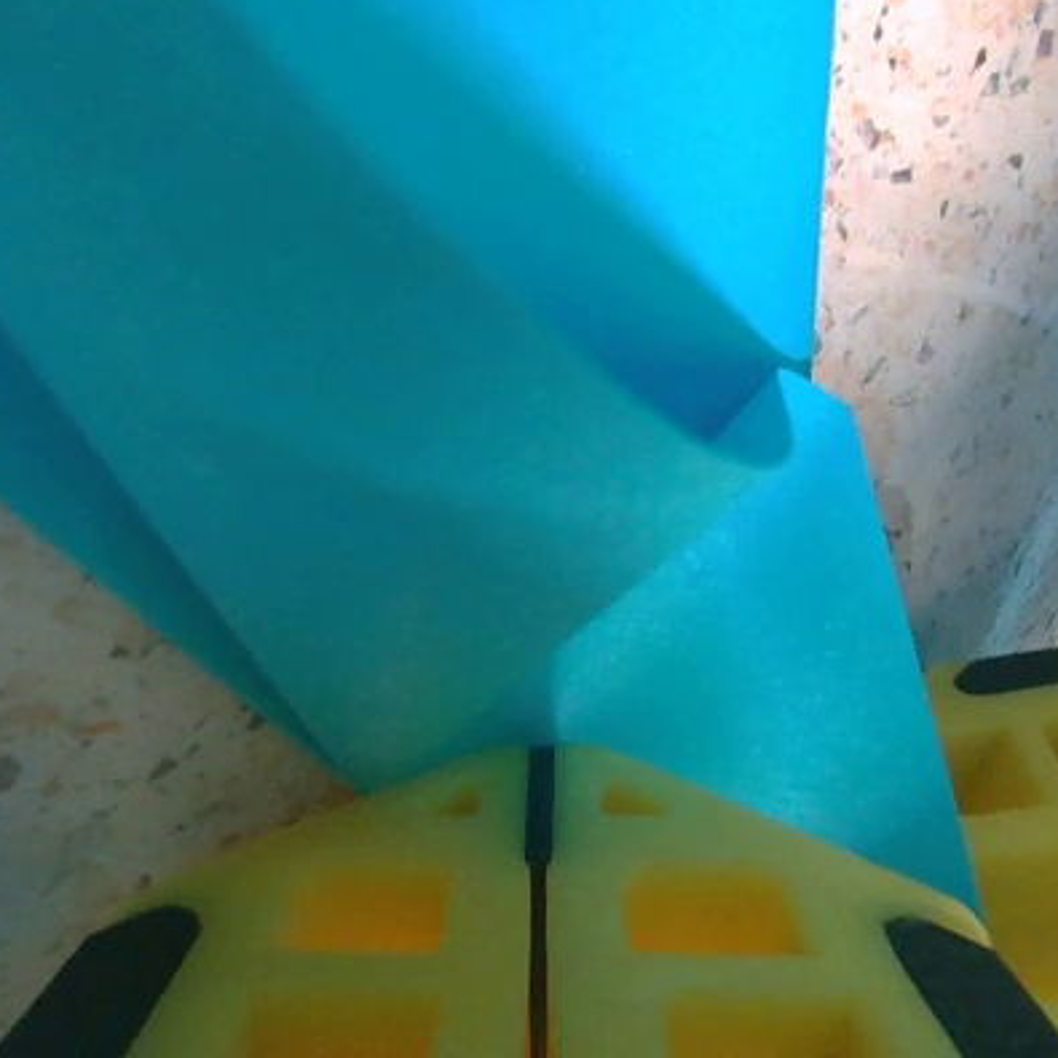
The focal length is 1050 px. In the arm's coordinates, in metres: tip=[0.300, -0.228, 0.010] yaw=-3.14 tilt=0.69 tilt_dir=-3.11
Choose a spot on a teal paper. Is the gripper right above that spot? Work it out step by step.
Teal paper: at (338, 148)
Where the gripper would land: (526, 784)
Offset right in the picture ≈ -0.016 m
Offset up in the picture ≈ 0.060 m
Picture right, in the arm's axes = (cos(yaw), sin(yaw)) = (cos(-3.14), sin(-3.14)) = (-1.000, -0.002)
Picture up, in the arm's axes = (-sin(yaw), cos(yaw)) = (0.002, -1.000)
Move = offset right * picture right + offset up * picture up = -0.016 * (-1.000, -0.002) + 0.060 * (0.002, -1.000) = (0.016, -0.060) m
New position = tip + move = (0.300, -0.228) + (0.016, -0.060) = (0.316, -0.288) m
Distance to move = sqrt(0.016^2 + (-0.060)^2) = 0.062 m
Lined up (within 0.02 m)? 0.062 >= 0.02, so no
